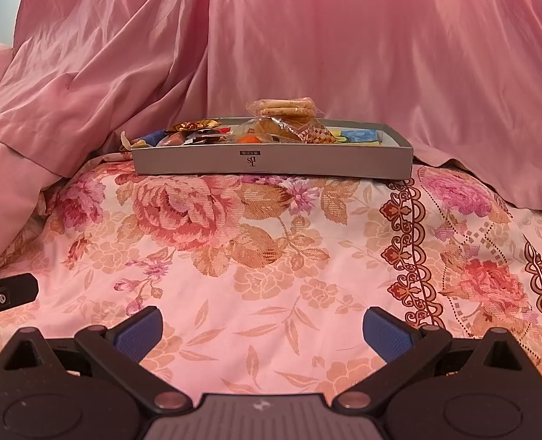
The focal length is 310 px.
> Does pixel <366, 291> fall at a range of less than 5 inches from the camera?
no
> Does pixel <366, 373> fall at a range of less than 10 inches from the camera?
yes
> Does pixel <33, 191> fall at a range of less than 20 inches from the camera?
yes
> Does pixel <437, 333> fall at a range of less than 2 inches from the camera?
no
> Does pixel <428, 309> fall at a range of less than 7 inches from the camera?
no
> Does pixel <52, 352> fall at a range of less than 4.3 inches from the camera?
yes
